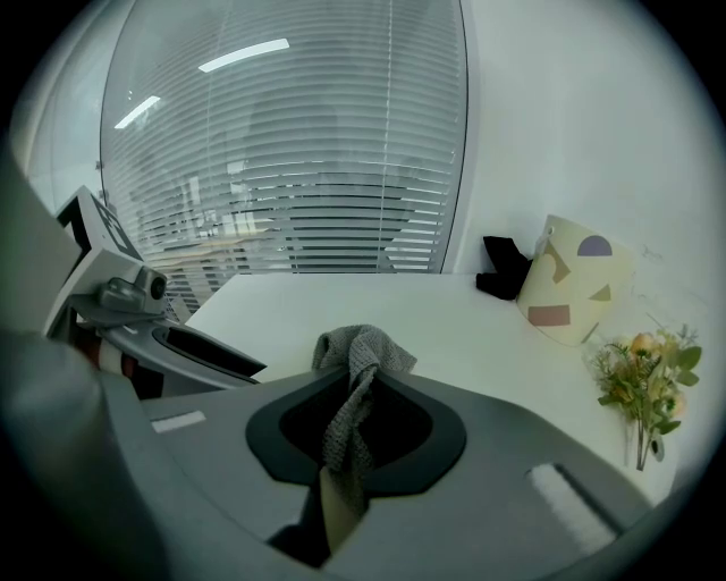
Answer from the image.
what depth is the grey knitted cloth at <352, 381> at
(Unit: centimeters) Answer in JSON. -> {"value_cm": 9.6}
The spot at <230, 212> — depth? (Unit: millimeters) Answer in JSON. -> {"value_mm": 318}
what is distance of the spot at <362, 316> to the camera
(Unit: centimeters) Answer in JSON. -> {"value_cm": 25.8}
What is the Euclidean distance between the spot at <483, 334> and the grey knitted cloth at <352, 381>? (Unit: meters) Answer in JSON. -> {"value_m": 0.225}
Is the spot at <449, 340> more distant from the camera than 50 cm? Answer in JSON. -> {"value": false}
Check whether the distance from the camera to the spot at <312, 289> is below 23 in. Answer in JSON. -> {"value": true}
